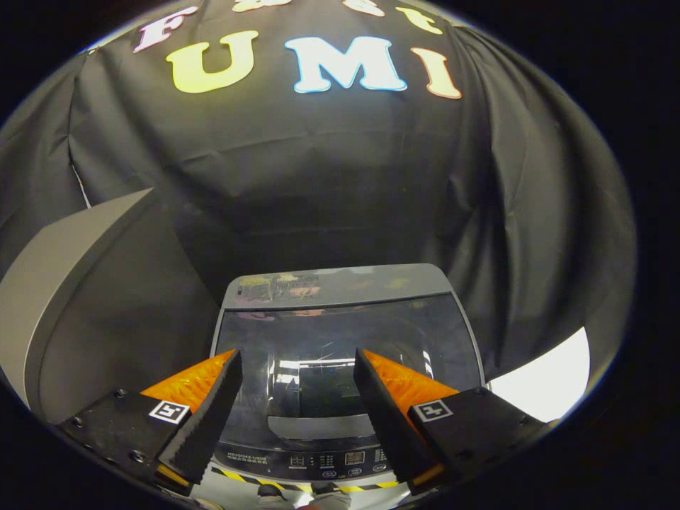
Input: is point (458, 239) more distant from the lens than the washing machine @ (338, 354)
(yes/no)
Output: yes
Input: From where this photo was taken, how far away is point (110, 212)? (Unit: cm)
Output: It's about 16.0 cm away.
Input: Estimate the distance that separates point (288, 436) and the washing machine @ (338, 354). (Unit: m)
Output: The distance is about 0.147 m.
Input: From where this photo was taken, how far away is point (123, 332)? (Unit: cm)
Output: Around 13.9 cm.
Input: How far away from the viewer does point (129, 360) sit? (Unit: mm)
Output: Maybe 137 mm.
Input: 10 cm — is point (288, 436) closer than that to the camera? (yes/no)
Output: no
